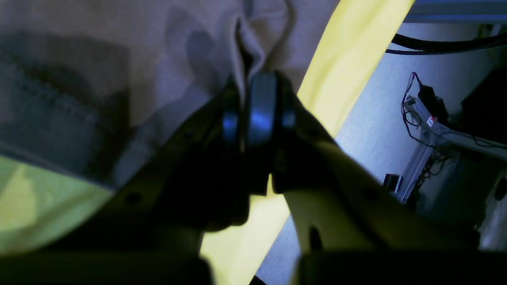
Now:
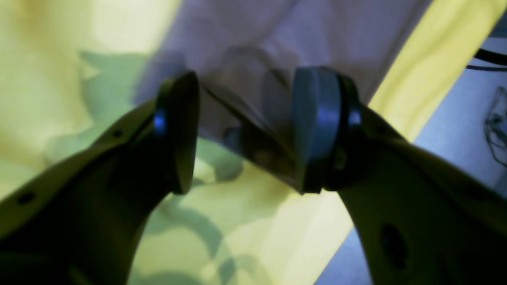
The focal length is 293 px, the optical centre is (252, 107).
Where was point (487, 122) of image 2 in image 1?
[403, 103]
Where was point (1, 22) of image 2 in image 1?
out of view
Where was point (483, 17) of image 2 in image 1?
out of view
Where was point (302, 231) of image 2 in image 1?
[226, 244]
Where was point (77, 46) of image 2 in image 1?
out of view
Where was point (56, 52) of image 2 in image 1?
out of view
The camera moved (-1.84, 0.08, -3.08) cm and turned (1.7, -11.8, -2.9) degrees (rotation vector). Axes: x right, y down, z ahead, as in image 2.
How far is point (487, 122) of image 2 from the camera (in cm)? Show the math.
In image 1: (403, 103)
Lens distortion: small
Without the rotation = (403, 103) rotated by (-1.7, 11.8, 2.9) degrees = (490, 122)
Shift in x = 490 - 487 = 3 px, too small to triangulate
Depth: about 127.2 cm
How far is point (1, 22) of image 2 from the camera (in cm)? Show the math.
In image 1: out of view, so can't triangulate
Depth: about 12.7 cm
